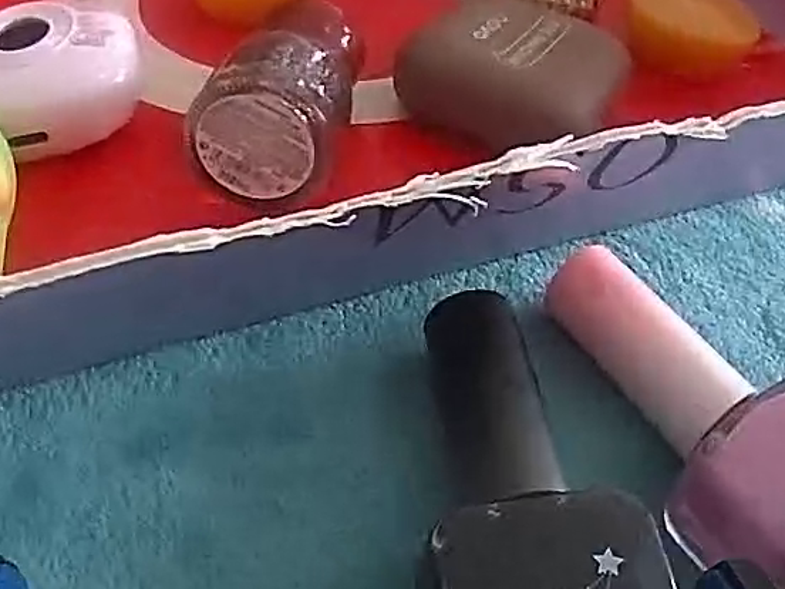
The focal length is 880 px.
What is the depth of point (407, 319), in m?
0.162
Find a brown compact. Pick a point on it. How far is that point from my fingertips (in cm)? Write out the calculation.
Where the fingertips would meet: at (351, 552), depth ~ 13.1 cm
Brown compact: at (506, 74), depth ~ 18.1 cm
Forward = object depth - fingertip depth = 18.1 - 13.1 = 5.0 cm
Right of the fingertips ~ 3.3 cm
Down from the fingertips ~ -8.8 cm
Total distance = sqrt(forward**2 + right**2 + down**2) = sqrt(5.0**2 + 3.3**2 + (-8.8)**2) = 10.6 cm
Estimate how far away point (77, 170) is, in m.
0.181
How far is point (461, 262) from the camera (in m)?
0.164
